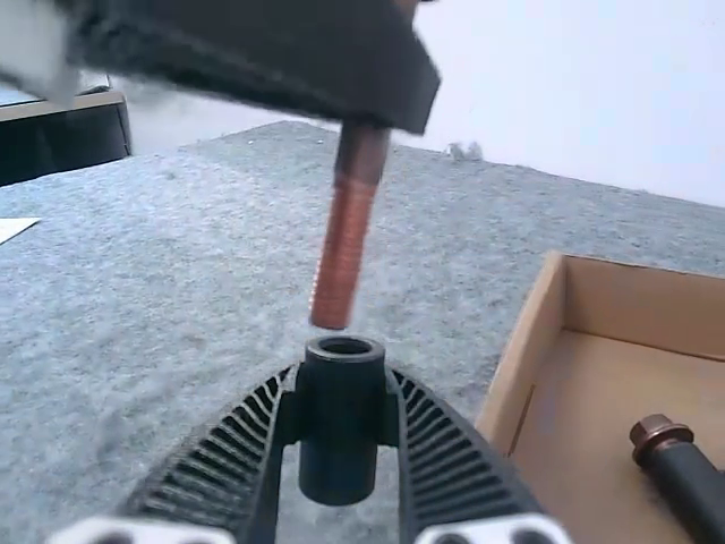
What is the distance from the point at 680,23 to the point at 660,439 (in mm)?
288

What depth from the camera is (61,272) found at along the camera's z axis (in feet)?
1.068

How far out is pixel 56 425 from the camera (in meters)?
0.212

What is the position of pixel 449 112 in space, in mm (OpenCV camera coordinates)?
(84, -143, 473)

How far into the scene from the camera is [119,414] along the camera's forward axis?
214mm

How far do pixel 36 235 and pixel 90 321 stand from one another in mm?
150

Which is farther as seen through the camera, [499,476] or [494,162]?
[494,162]

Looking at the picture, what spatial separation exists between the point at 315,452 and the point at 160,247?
0.261m

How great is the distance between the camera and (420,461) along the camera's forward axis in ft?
0.296

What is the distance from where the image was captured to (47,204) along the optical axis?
431 millimetres

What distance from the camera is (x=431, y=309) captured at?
262 millimetres

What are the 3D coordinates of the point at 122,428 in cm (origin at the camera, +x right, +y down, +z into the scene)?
(-9.4, 6.4, 20.6)

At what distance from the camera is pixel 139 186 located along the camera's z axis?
0.446 metres

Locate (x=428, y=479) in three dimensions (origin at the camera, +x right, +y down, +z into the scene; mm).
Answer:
(12, 35, 86)

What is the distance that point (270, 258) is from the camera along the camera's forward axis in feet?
1.045

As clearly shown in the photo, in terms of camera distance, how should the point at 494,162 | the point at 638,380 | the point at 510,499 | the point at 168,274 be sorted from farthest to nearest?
the point at 494,162
the point at 168,274
the point at 638,380
the point at 510,499

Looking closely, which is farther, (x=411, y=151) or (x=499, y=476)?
(x=411, y=151)

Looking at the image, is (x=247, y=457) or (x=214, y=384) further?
(x=214, y=384)

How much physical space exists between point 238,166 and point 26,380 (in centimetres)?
28.0

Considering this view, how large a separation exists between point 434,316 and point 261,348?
86 millimetres

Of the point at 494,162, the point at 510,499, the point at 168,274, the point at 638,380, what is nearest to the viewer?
the point at 510,499

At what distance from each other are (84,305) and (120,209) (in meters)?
0.140

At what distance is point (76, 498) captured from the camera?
0.180 m
